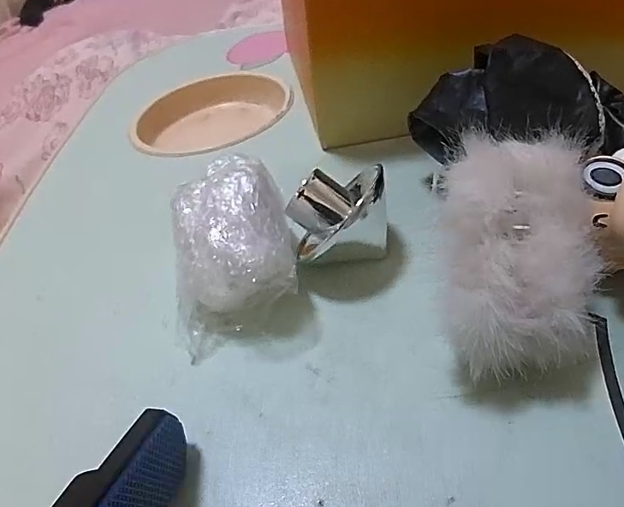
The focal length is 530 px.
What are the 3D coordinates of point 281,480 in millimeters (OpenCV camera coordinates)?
(-8, 50, 110)

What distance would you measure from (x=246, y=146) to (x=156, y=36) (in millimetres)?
294

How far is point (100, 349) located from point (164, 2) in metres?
0.97

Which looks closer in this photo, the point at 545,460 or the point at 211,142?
the point at 545,460

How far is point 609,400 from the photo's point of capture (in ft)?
0.36

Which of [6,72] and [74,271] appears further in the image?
[6,72]

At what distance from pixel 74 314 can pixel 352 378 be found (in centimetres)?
9.2

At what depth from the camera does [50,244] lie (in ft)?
0.61

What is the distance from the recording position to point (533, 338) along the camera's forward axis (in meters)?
0.10

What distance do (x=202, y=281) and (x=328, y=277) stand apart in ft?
0.13

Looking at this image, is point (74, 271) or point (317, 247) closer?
point (317, 247)

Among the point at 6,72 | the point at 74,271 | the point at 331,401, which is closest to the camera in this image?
the point at 331,401

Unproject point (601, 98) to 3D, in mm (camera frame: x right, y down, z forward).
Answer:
(92, -52, 148)

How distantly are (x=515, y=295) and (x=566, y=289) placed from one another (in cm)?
1.1

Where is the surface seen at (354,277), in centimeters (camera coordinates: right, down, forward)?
(1.2, 0.7, 15.1)

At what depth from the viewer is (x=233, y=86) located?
0.27 metres

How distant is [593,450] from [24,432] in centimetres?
14.7

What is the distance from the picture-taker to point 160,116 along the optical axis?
0.847ft

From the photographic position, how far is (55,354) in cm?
14.6

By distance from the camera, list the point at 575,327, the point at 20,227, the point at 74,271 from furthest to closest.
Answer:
the point at 20,227
the point at 74,271
the point at 575,327

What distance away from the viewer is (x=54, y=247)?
0.18 metres

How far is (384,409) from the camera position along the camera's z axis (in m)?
0.12

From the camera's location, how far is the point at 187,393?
130 millimetres
